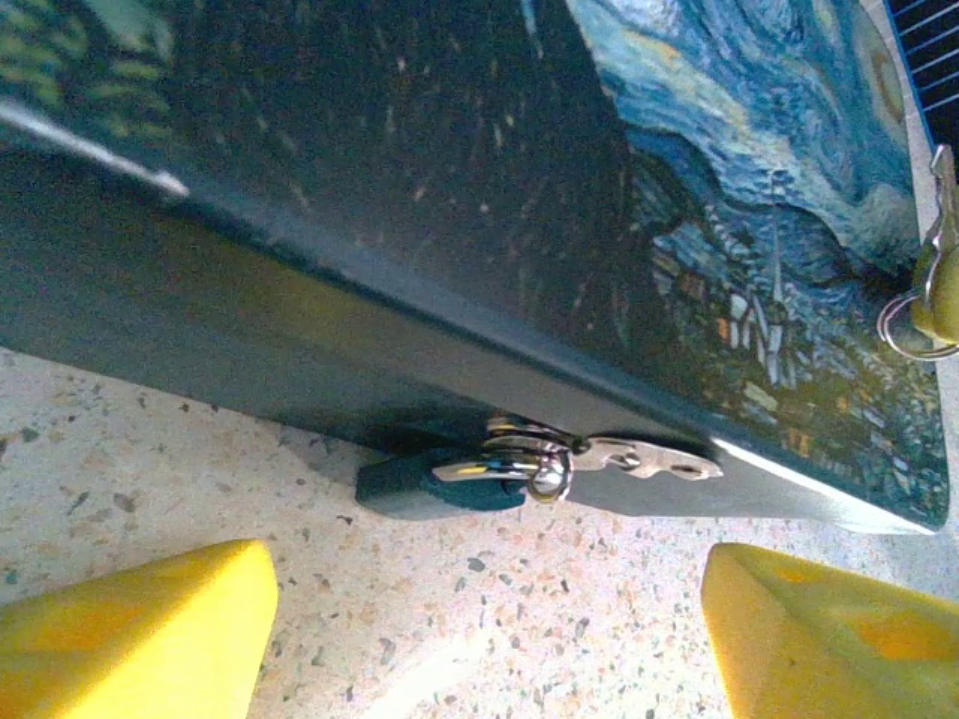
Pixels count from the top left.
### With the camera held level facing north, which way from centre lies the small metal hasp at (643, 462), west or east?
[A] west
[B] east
B

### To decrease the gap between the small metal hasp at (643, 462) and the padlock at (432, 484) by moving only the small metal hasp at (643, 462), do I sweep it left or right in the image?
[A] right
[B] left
B

